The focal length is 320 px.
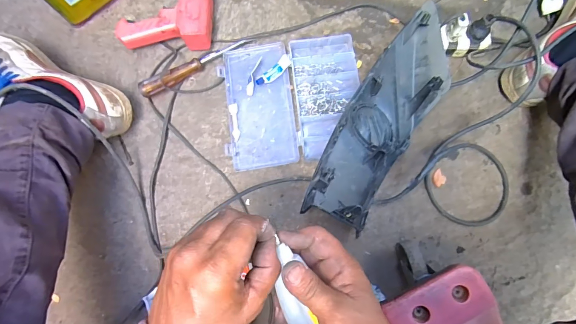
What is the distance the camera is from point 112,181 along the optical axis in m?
0.52

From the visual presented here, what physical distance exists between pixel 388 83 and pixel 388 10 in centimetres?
16.7

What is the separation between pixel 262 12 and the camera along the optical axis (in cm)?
58.9

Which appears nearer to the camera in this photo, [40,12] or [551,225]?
[551,225]

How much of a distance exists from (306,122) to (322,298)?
12.58 inches

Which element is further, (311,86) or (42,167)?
(311,86)

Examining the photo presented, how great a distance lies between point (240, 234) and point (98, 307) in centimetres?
38.8

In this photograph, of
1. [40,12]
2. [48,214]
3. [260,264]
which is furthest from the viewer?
[40,12]

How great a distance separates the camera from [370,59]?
566 mm

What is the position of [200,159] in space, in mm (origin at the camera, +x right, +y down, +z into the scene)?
(-142, -5, 524)

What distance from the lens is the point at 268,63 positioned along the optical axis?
21.64 inches

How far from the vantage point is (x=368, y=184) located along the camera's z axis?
0.48m

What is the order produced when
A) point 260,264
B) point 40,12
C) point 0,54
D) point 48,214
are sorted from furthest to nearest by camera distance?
point 40,12 > point 0,54 > point 48,214 > point 260,264

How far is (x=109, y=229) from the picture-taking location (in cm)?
50.5

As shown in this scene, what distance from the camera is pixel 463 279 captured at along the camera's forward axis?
385mm

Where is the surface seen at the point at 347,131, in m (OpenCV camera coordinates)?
(0.086, -0.044, 0.469)

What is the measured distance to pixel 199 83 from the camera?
556 mm

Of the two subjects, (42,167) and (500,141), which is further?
(500,141)

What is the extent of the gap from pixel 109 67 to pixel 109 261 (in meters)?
0.33

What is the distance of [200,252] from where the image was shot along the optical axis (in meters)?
0.23

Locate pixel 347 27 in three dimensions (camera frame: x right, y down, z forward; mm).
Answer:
(108, -241, 586)

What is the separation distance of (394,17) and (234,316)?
56.4 cm

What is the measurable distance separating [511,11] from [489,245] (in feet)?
1.38
